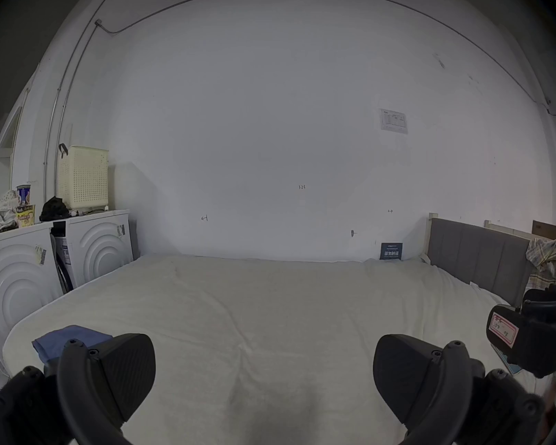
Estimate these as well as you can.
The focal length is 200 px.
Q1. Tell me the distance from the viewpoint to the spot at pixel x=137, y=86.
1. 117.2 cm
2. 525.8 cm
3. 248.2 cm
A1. 1

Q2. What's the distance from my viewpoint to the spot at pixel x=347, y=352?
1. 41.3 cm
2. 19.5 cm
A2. 1

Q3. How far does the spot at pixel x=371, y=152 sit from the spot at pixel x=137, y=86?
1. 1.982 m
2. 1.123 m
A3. 1

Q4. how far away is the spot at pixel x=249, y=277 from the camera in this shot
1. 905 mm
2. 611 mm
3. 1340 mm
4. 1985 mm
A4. 1

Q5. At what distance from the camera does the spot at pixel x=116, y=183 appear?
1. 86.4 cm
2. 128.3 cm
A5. 2

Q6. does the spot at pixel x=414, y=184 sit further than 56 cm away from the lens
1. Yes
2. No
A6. 1

